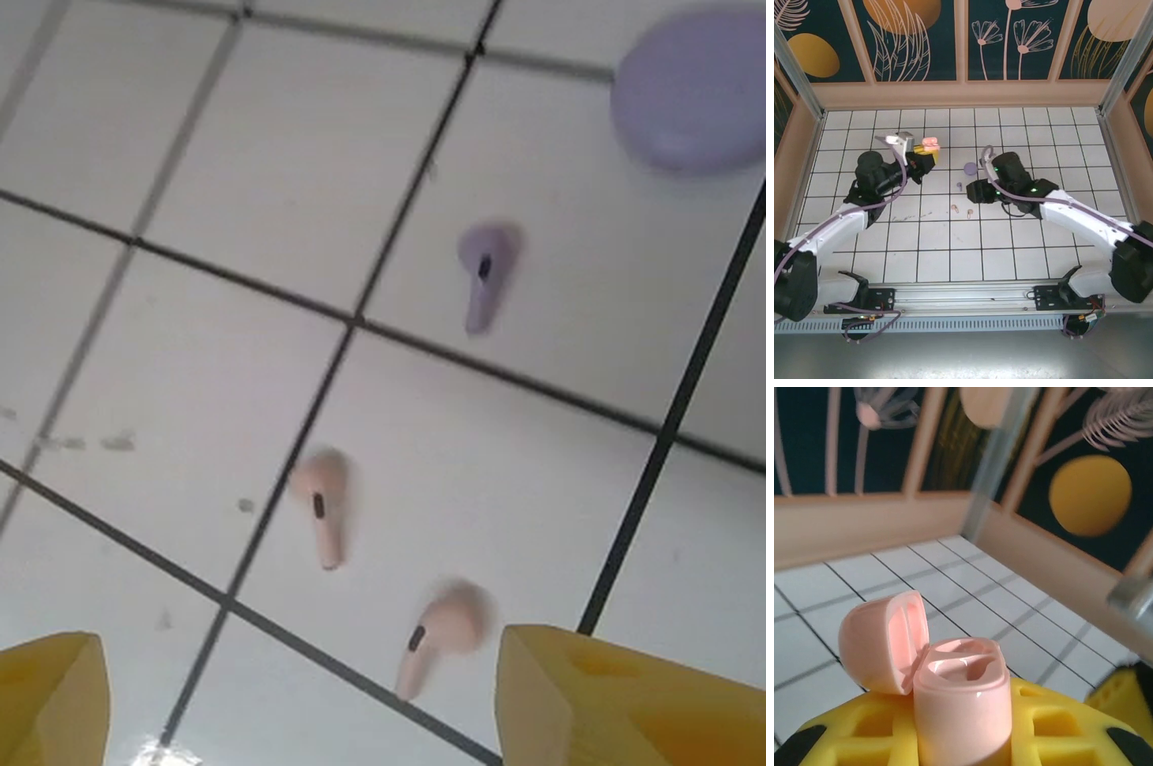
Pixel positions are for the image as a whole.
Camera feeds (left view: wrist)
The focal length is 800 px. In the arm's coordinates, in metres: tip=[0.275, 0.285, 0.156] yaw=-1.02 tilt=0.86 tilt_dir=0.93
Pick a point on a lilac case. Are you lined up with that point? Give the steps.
Lilac case: at (710, 83)
Spot straight below the gripper: (509, 649)
Gap right in the picture ≈ 0.074 m
Gap up in the picture ≈ 0.145 m
Picture right, in the arm's axes = (cos(yaw), sin(yaw)) = (cos(-1.02), sin(-1.02)) = (0.523, -0.852)
Picture up, in the arm's axes = (-sin(yaw), cos(yaw)) = (0.852, 0.523)
Move = gap right · picture right + gap up · picture up = 0.074 · (0.523, -0.852) + 0.145 · (0.852, 0.523) = (0.162, 0.013) m
Target = tip + move = (0.275, 0.285) + (0.162, 0.013) = (0.437, 0.298) m
Distance to move = √(0.162² + 0.013²) = 0.163 m
Lined up (within 0.02 m)? 0.163 ≥ 0.02, so no
